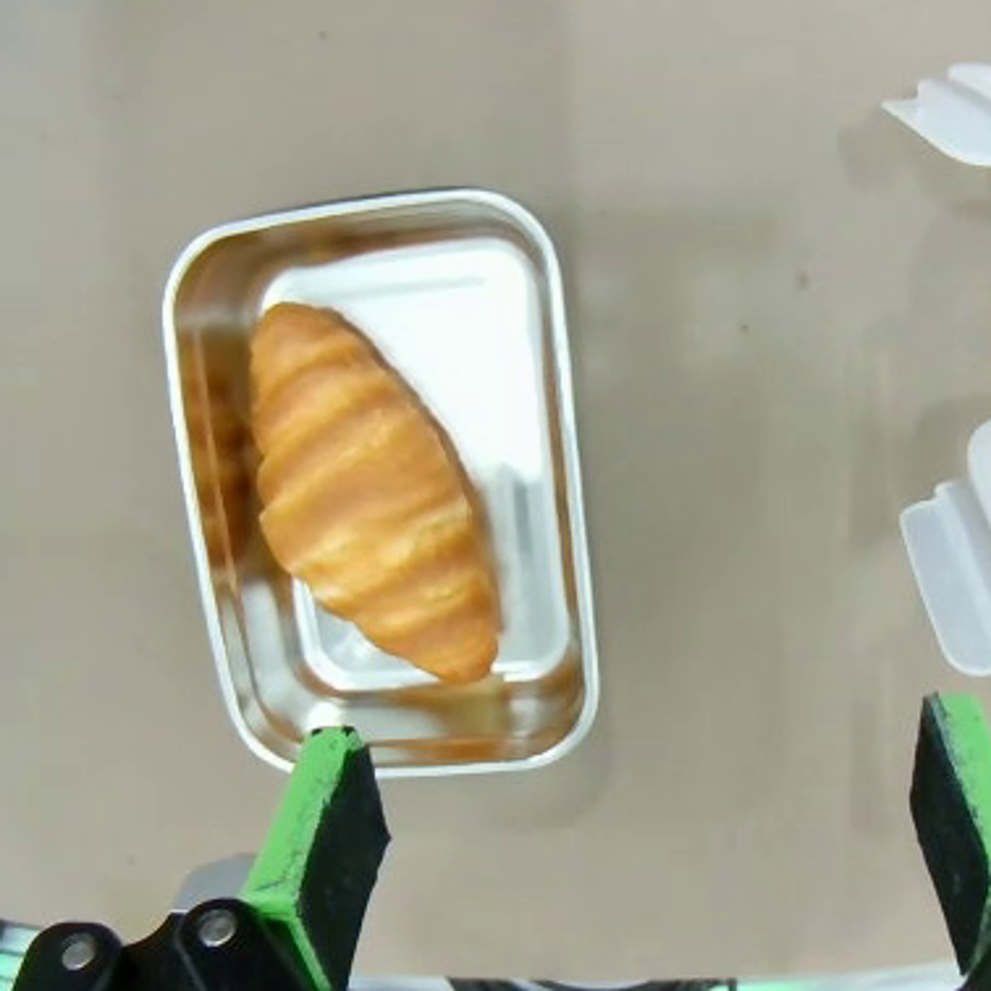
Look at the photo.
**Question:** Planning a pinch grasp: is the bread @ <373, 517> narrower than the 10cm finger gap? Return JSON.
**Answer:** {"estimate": true}

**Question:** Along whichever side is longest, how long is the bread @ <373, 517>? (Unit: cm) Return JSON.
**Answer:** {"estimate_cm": 14.3}

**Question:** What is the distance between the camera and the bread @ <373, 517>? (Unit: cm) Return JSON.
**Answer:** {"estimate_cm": 29.5}

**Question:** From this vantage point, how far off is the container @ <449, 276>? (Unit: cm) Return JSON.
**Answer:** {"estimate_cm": 32.0}

